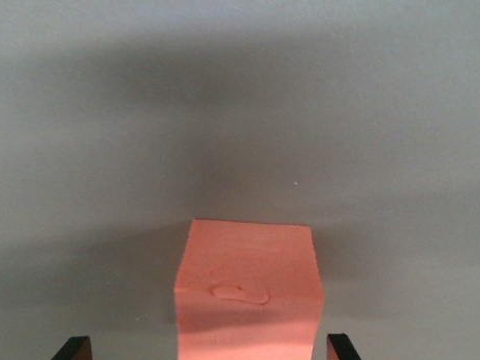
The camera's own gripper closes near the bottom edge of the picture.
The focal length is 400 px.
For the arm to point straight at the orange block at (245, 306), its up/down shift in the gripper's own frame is 1.5 cm up.
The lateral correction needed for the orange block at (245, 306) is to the right.
